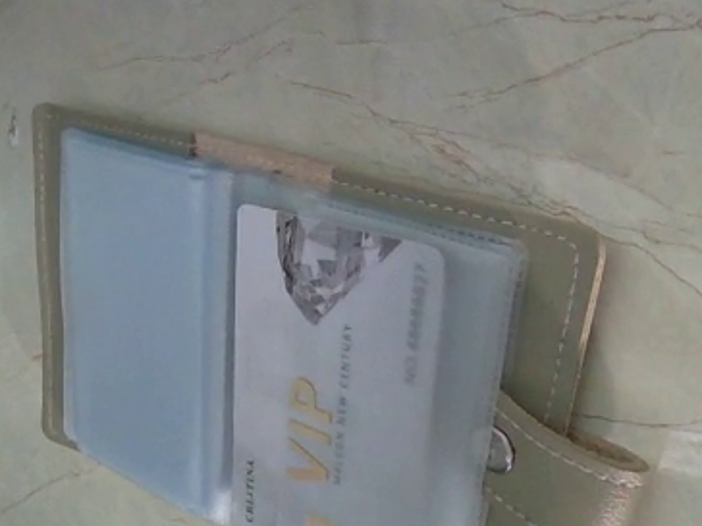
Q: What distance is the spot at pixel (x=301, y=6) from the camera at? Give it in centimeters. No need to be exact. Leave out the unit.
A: 16
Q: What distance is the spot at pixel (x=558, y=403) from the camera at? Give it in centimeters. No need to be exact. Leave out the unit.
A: 14
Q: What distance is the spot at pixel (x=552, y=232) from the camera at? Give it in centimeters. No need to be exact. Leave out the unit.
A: 14
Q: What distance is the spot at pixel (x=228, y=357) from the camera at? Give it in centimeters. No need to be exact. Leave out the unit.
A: 18
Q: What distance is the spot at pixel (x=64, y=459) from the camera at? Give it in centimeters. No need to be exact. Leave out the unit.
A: 25
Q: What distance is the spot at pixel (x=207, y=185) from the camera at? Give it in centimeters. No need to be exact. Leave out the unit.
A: 17
